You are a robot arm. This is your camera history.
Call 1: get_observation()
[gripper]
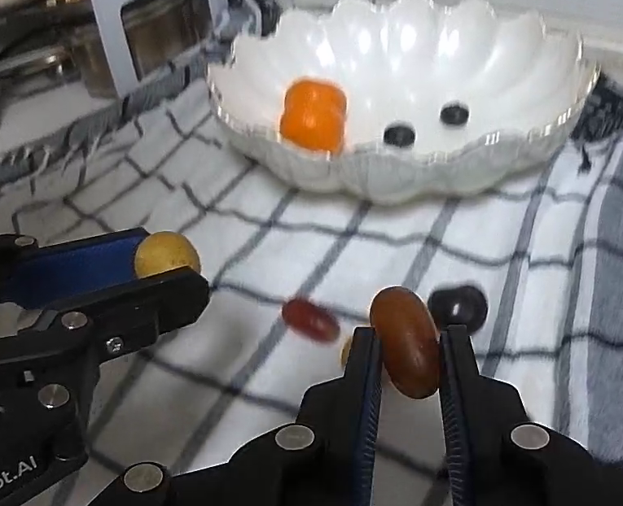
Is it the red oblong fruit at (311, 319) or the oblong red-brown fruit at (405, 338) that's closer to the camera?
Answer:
the oblong red-brown fruit
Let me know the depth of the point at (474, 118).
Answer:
36.1 centimetres
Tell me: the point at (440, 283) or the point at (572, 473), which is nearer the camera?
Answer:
the point at (572, 473)
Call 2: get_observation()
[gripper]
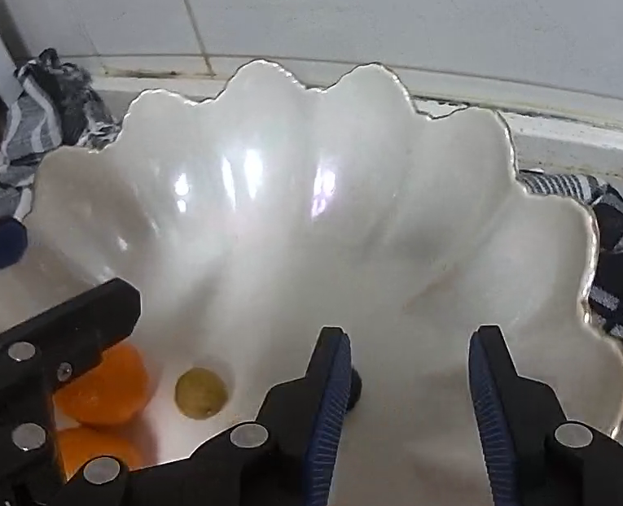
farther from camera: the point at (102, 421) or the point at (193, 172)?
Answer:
the point at (193, 172)
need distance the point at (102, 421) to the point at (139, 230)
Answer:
10.4 centimetres
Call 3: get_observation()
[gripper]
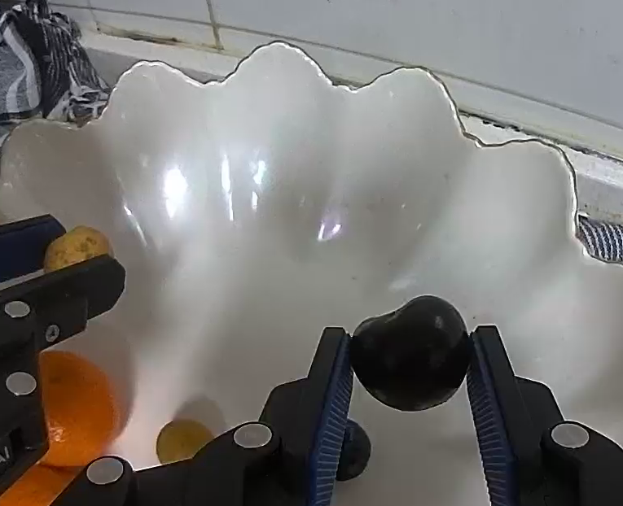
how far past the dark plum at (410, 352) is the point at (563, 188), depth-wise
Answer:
4.5 centimetres
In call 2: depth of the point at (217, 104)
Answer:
24.9 centimetres
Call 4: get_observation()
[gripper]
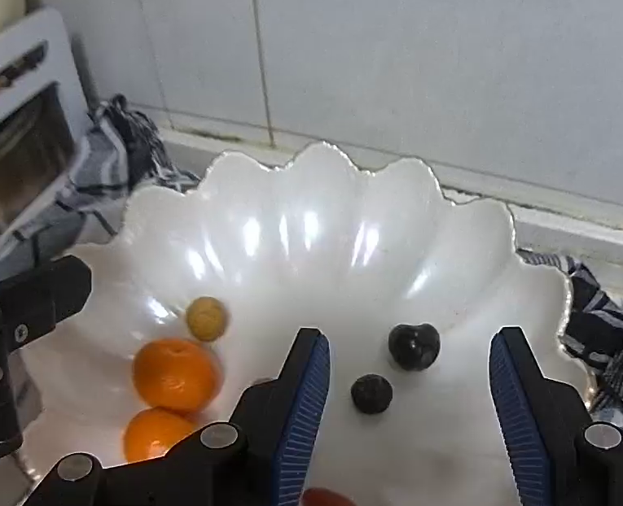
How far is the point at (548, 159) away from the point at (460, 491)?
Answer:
20.0 centimetres
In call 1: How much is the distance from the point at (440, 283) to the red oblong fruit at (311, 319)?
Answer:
7.1 centimetres
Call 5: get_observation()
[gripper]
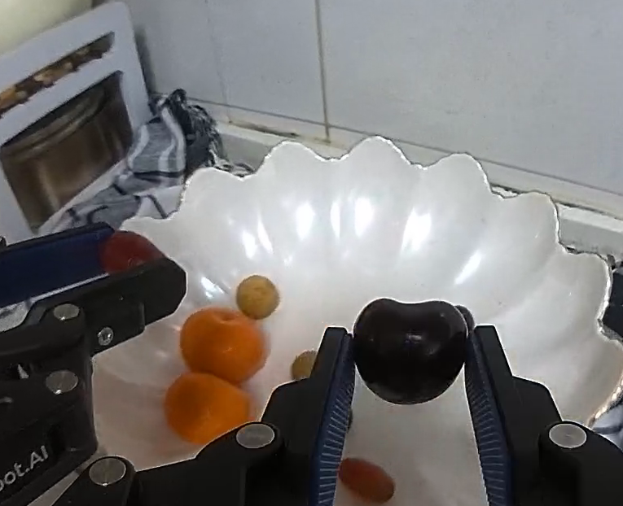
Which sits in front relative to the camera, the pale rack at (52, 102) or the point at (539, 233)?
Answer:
the point at (539, 233)
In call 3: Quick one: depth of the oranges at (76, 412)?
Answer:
15.7 centimetres
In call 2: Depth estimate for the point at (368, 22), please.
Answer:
22.3 centimetres
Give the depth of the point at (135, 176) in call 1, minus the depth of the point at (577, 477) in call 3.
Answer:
32.3 centimetres
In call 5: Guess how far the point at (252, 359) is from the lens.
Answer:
26.5 centimetres
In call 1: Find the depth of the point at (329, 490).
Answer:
7.5 centimetres
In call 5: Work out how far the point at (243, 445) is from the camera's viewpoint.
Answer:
8.2 centimetres
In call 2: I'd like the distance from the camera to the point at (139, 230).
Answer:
25.6 centimetres
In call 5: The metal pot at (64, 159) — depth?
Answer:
40.0 centimetres
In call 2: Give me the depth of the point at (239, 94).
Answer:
24.7 centimetres
